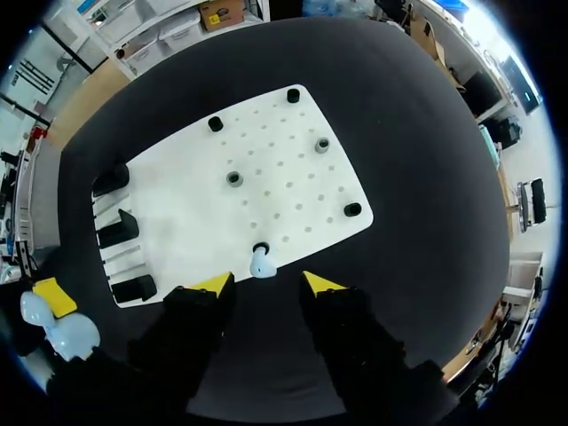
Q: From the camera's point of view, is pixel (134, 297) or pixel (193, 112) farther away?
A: Pixel (193, 112)
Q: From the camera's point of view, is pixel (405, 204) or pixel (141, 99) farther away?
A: Pixel (141, 99)
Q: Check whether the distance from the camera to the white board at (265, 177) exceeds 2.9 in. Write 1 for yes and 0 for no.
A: 1
